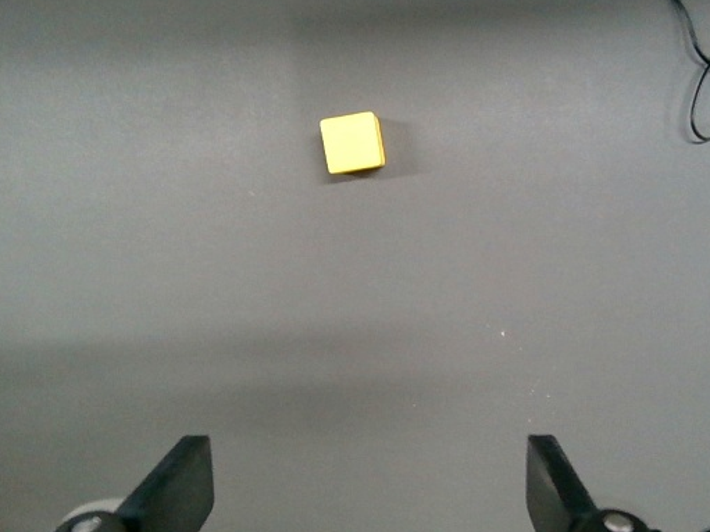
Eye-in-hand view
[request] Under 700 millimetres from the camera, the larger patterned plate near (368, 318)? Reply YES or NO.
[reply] I can't see the larger patterned plate here.
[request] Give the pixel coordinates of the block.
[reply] (352, 143)
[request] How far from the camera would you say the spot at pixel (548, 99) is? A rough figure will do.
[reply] About 511 millimetres
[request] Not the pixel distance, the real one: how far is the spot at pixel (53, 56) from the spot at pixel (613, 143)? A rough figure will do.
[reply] About 577 millimetres
